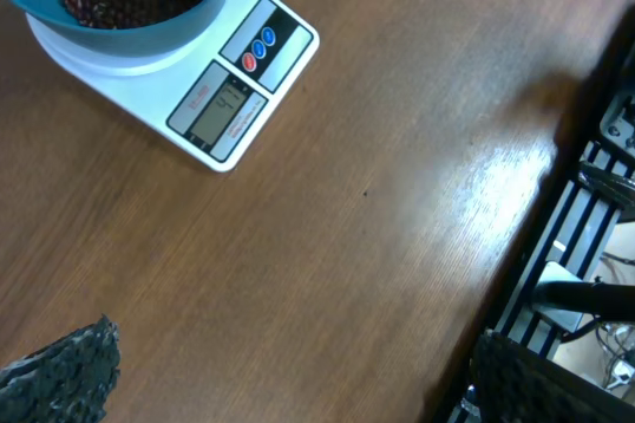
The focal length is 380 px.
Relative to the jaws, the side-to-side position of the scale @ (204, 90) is 0.08m left.
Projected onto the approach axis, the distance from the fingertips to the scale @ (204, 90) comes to 0.25m.
